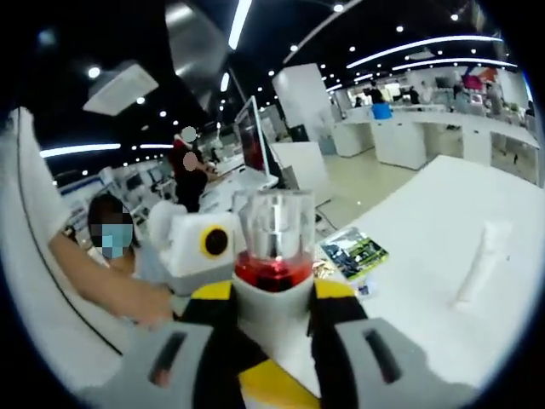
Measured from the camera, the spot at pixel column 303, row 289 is 9.0cm away.
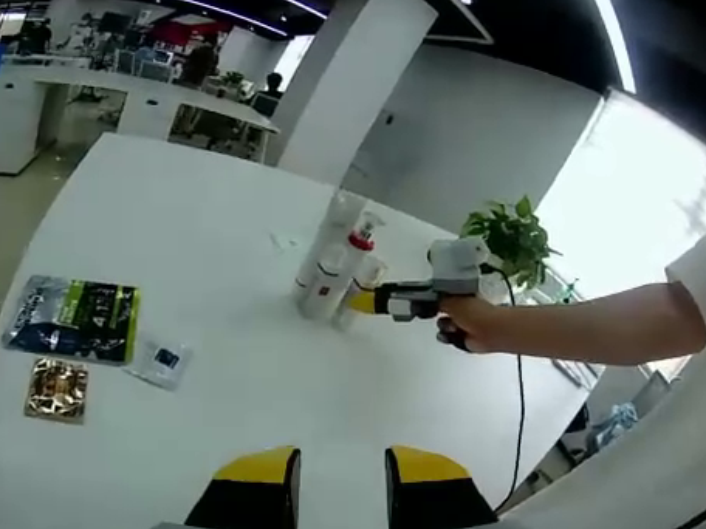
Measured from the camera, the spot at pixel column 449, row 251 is 40.0cm away.
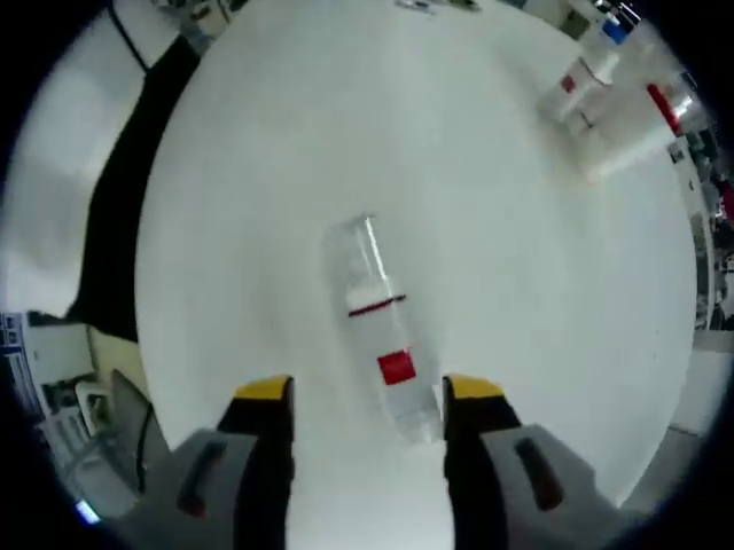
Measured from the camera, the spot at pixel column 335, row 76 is 14.6cm away.
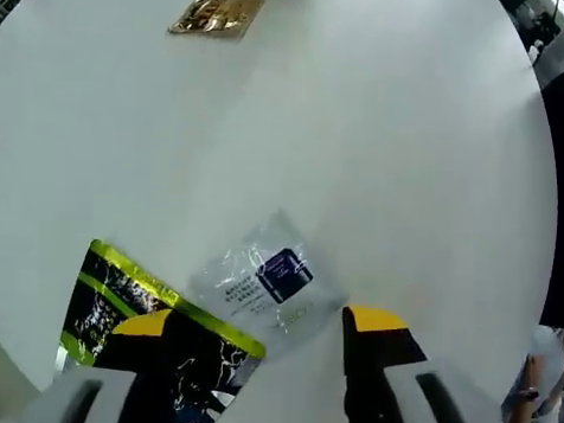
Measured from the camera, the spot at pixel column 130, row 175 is 13.0cm away.
